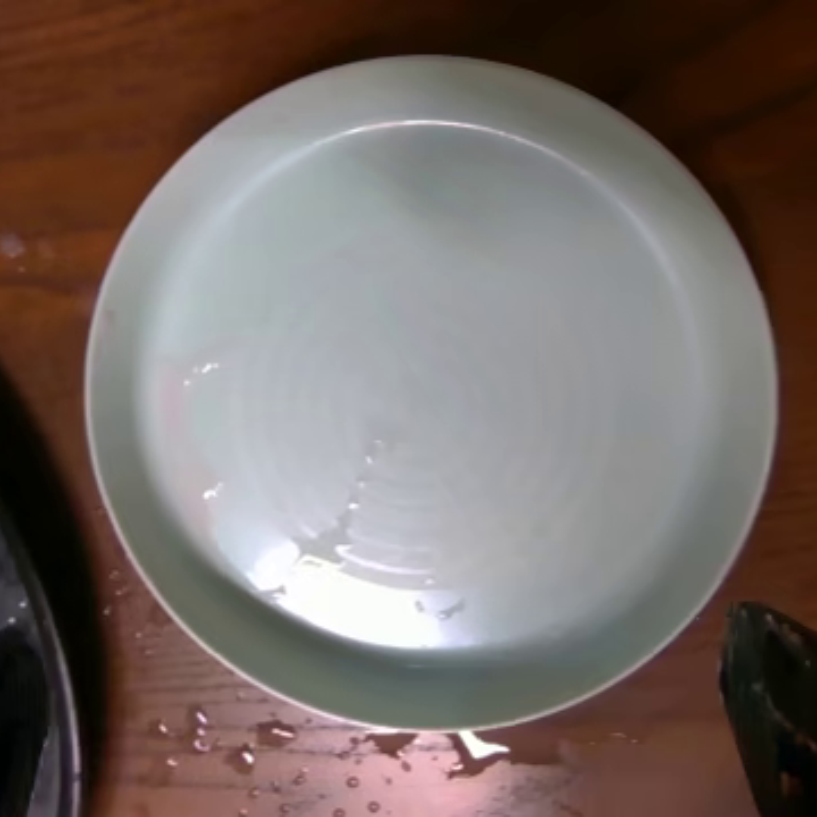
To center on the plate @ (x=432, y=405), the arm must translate right.
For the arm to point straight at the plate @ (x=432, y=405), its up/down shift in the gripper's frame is 2.2 cm down.
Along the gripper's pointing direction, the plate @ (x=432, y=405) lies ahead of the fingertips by 13.3 cm.
